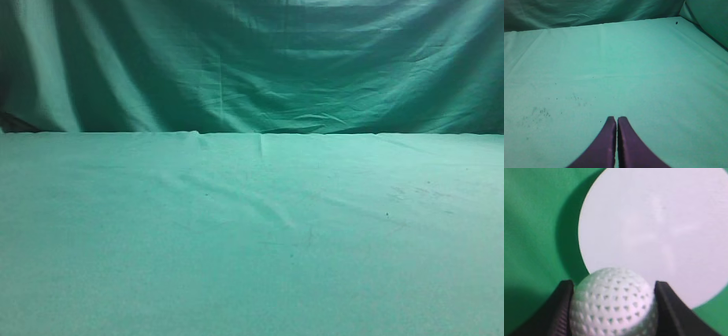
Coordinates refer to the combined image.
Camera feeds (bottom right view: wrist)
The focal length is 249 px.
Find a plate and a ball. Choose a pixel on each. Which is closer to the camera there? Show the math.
Plate: pixel (667, 218), depth ≈ 17.8 cm
Ball: pixel (614, 320), depth ≈ 9.0 cm
Compare the depths: 9.0 < 17.8
Answer: ball
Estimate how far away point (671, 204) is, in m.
0.18
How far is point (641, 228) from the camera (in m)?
0.18
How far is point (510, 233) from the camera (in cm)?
19.9
